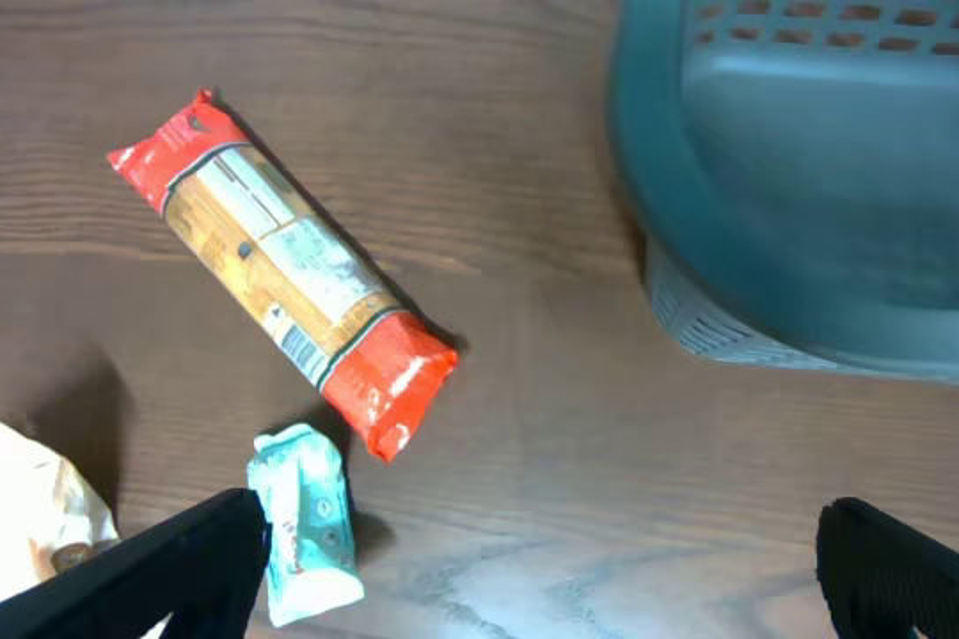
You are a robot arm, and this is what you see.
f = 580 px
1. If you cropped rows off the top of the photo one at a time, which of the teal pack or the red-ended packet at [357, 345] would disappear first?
the red-ended packet
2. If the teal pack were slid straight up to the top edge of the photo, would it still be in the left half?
yes
